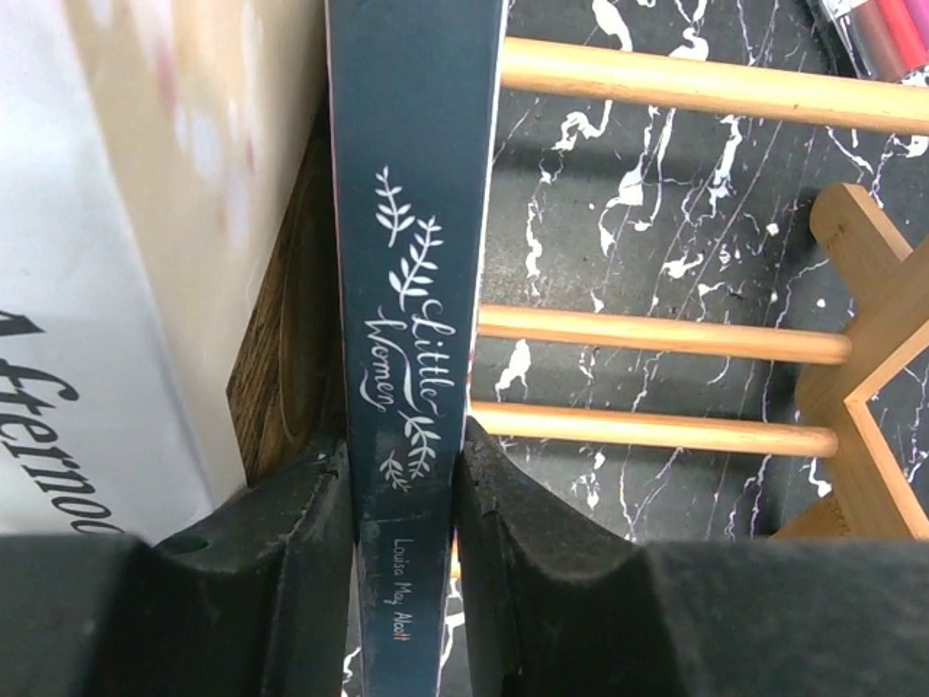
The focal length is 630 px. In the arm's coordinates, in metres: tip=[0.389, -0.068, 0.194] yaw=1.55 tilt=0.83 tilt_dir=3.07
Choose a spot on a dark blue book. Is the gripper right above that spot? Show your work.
Dark blue book: at (411, 50)
Where the gripper would land: (405, 429)
Error right in the picture ≈ -0.002 m
Error up in the picture ≈ 0.059 m
Picture right, in the arm's axes = (cos(yaw), sin(yaw)) = (cos(1.55), sin(1.55)) = (0.021, 1.000)
Picture up, in the arm's axes = (-sin(yaw), cos(yaw)) = (-1.000, 0.021)
Move = error right * picture right + error up * picture up = -0.002 * (0.021, 1.000) + 0.059 * (-1.000, 0.021) = (-0.059, -0.001) m
Goal = tip + move = (0.389, -0.068) + (-0.059, -0.001) = (0.330, -0.069) m
Length of the move = sqrt((-0.059)^2 + (-0.001)^2) = 0.059 m
Lined up (within 0.02 m)? 0.059 >= 0.02, so no
